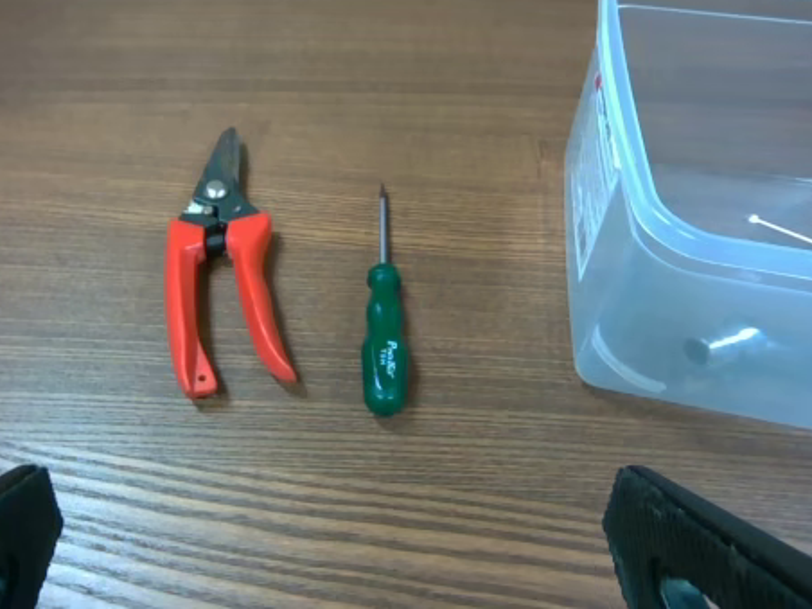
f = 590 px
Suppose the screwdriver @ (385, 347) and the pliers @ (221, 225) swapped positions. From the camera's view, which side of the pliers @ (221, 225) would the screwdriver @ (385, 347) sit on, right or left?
Left
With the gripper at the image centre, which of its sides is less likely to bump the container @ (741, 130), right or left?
Left
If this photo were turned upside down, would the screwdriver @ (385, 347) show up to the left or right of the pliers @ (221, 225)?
Left
